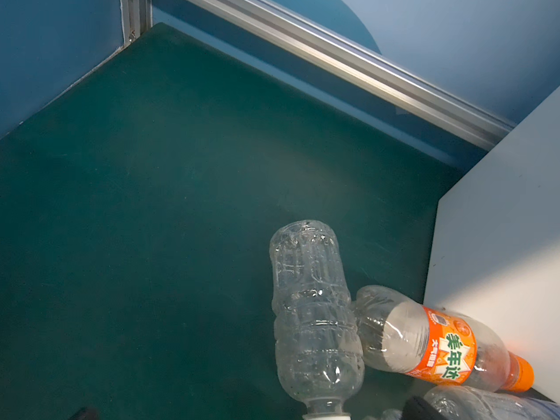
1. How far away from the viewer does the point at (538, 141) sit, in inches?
11.2 in
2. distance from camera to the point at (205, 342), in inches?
8.6 in
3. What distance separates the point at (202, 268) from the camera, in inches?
9.9 in
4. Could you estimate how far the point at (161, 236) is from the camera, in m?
0.254 m
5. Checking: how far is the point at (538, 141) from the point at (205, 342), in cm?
32.1 cm
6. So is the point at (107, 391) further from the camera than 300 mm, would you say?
no
